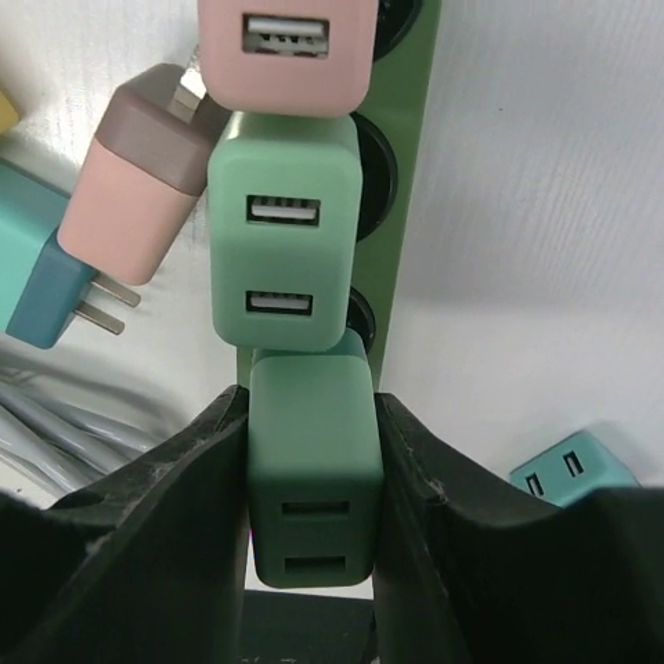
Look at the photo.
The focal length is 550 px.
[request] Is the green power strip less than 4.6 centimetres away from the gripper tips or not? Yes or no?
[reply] no
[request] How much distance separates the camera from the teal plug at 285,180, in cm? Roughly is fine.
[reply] 9 centimetres
